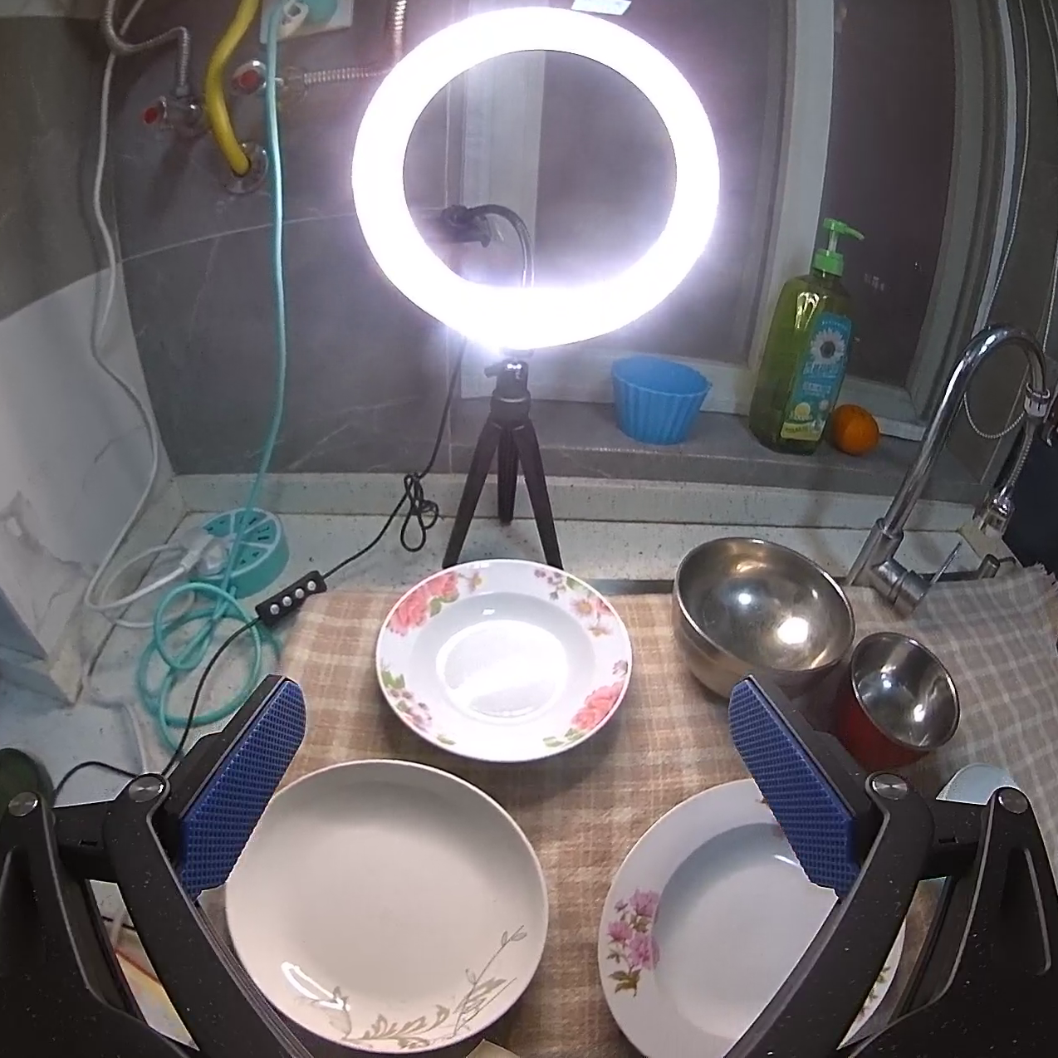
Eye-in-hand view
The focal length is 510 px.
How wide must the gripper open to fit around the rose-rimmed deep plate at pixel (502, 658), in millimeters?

About 174 mm

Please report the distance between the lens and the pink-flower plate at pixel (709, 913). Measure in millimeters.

About 218 mm

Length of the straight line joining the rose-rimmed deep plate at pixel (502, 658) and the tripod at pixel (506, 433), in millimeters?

About 178 mm

